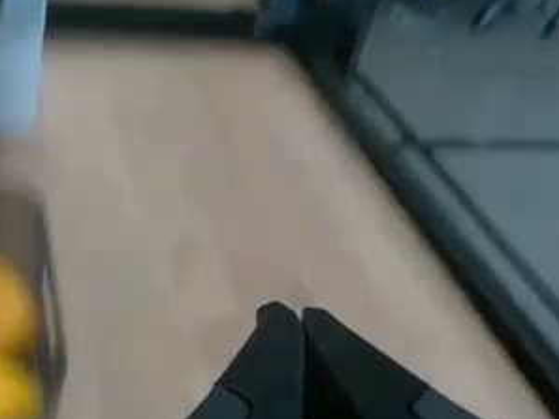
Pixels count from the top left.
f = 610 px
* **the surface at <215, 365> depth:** 33 centimetres
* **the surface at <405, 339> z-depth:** 38 centimetres
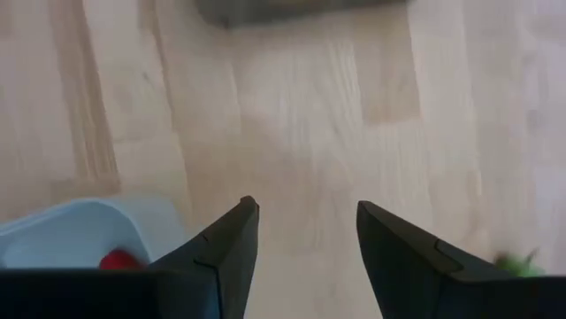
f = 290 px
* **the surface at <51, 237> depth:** 20 centimetres
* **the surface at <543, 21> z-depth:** 23 centimetres
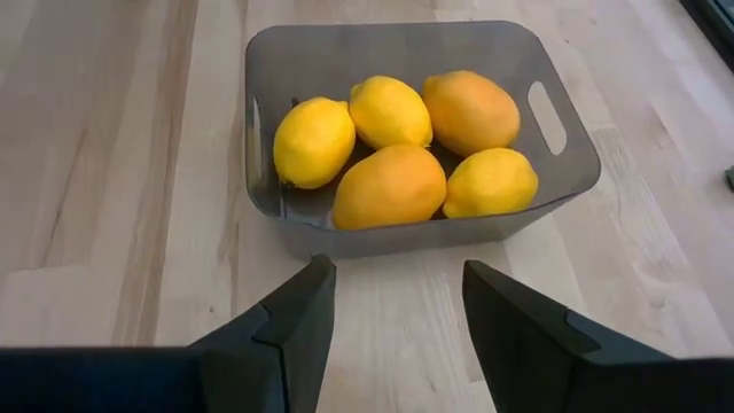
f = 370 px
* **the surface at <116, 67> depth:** 32 centimetres
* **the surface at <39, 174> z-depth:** 26 centimetres
